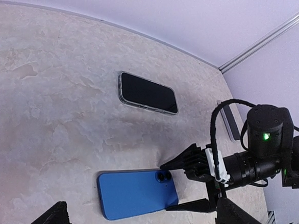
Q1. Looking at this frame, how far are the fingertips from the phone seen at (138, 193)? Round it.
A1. Around 19 cm, I'd say.

